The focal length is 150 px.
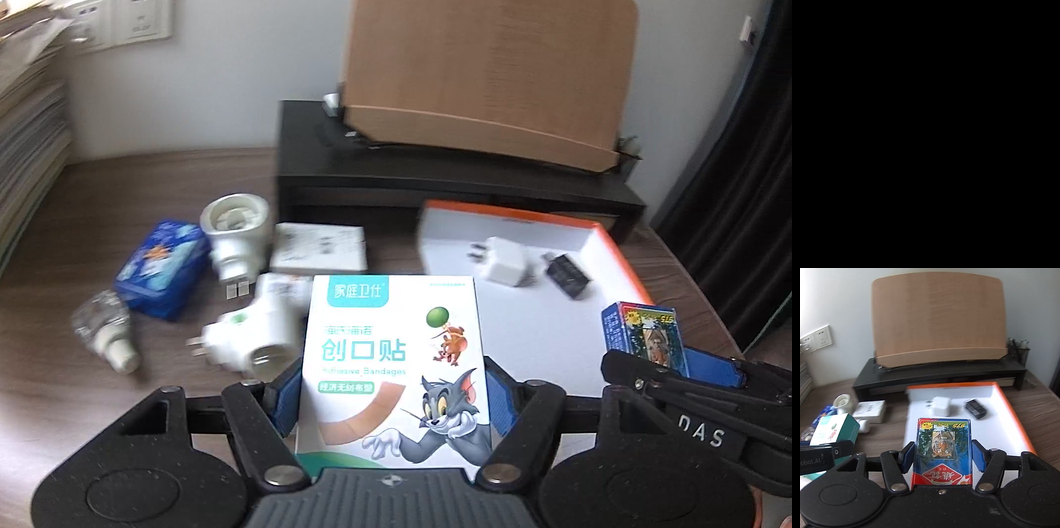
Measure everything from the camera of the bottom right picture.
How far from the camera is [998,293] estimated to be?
0.33 m

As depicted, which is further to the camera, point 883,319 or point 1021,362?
point 1021,362

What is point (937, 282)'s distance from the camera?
0.32 meters

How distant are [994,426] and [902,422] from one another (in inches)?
8.19

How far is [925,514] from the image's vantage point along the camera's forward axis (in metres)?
0.04

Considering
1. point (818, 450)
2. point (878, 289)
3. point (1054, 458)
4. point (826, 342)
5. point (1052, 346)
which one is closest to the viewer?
point (818, 450)

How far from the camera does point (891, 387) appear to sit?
426mm

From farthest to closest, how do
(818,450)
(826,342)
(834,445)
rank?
1. (826,342)
2. (834,445)
3. (818,450)

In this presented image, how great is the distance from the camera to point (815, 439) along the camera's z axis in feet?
0.51

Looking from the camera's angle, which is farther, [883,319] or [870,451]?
[883,319]

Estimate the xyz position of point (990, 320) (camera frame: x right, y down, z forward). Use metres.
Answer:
(0.172, -0.229, 0.367)

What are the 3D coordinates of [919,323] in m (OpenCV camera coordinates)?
(-0.032, -0.197, 0.364)

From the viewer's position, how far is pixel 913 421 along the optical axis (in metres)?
0.34

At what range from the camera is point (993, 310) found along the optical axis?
355 millimetres

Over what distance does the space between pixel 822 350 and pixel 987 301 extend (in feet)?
2.04

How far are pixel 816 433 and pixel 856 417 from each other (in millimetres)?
170

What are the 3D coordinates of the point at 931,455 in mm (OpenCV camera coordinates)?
(1, 50, 124)

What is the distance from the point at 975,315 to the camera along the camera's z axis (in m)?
0.36

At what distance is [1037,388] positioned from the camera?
1.352 ft

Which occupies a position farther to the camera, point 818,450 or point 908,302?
point 908,302

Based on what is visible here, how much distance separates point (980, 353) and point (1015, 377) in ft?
0.45

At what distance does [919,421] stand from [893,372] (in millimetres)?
271

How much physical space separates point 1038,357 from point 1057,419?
43.1 cm
